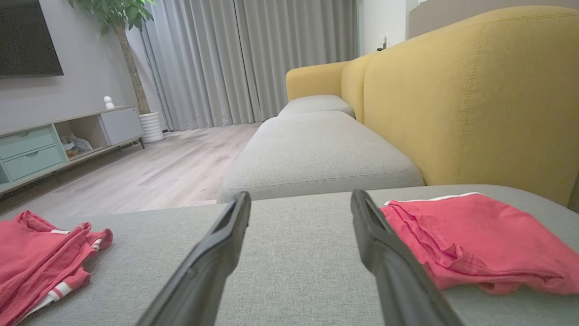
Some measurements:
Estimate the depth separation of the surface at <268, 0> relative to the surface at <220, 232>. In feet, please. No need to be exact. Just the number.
11
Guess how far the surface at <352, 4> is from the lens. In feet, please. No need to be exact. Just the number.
11
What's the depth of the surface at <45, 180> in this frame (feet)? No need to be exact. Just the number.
7
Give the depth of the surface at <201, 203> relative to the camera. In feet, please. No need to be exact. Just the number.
4
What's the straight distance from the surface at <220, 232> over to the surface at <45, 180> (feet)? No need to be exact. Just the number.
10
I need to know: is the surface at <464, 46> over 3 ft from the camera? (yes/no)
no
